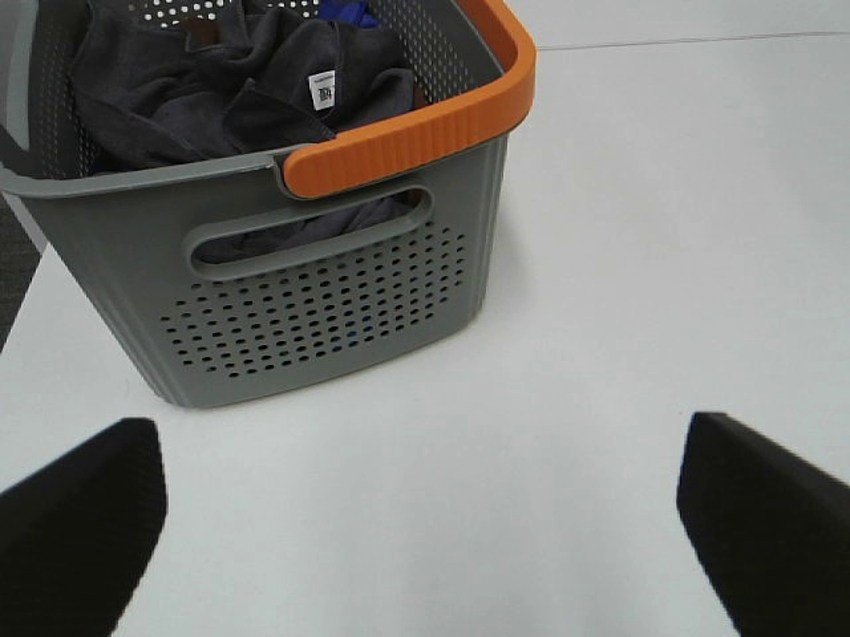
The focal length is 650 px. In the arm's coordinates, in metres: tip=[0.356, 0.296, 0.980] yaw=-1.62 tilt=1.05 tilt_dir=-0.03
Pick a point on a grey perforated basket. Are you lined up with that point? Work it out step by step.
Grey perforated basket: at (320, 297)
Where the gripper would land, going straight down: below the image
Offset right in the image: about -0.056 m
Offset up in the image: about 0.167 m
Image right, in the arm's axes = (cos(yaw), sin(yaw)) = (cos(-1.62), sin(-1.62)) = (-0.049, -0.999)
Image up, in the arm's axes = (-sin(yaw), cos(yaw)) = (0.999, -0.049)
Move = offset right * image right + offset up * image up = -0.056 * (-0.049, -0.999) + 0.167 * (0.999, -0.049) = (0.170, 0.048) m
Goal = tip + move = (0.356, 0.296) + (0.170, 0.048) = (0.526, 0.344) m
Length of the move = sqrt(0.170^2 + 0.048^2) = 0.177 m
Lined up (within 0.02 m)? 0.177 >= 0.02, so no
